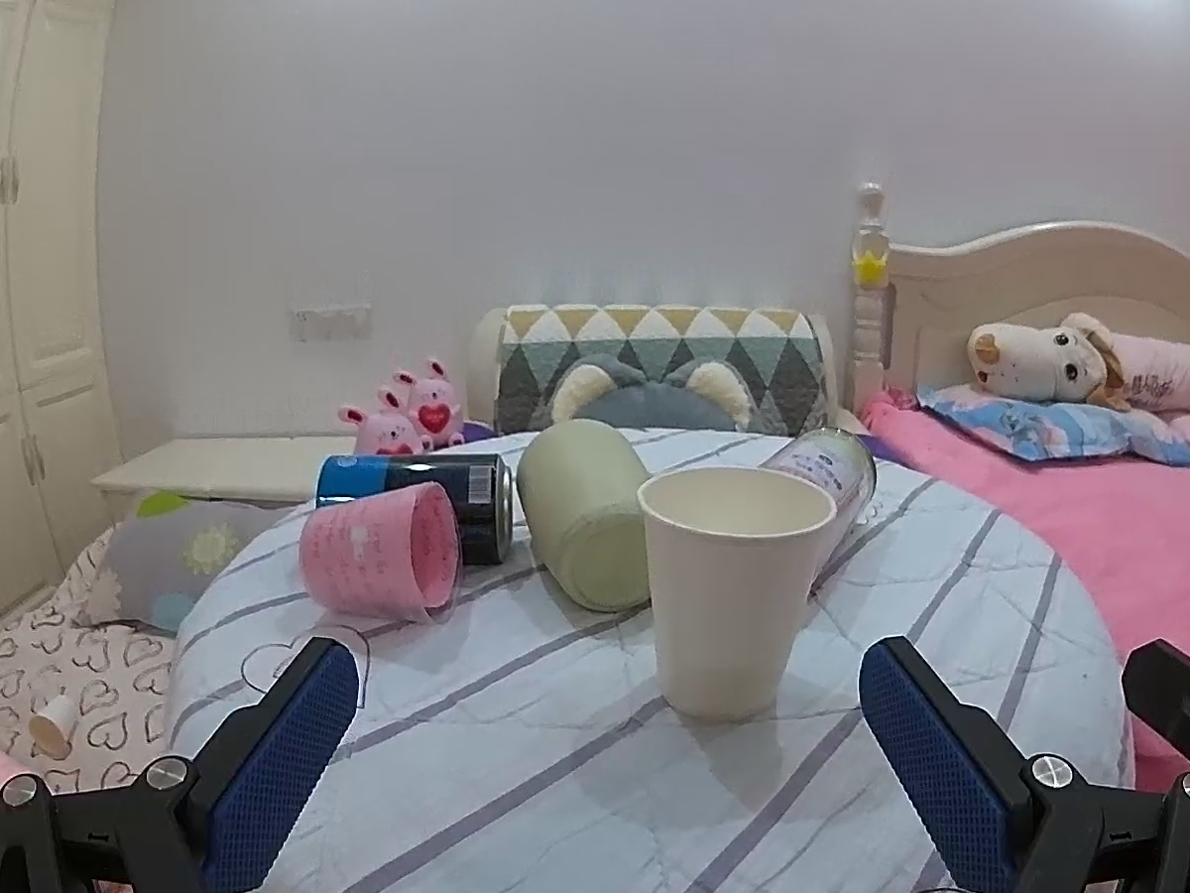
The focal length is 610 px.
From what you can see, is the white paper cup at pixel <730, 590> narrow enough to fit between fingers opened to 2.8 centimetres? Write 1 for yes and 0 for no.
0

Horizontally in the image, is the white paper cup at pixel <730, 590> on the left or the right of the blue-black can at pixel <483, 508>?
right

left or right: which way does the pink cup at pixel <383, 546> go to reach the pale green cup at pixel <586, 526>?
right

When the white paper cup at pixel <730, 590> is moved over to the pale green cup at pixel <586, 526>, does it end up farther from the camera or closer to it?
farther

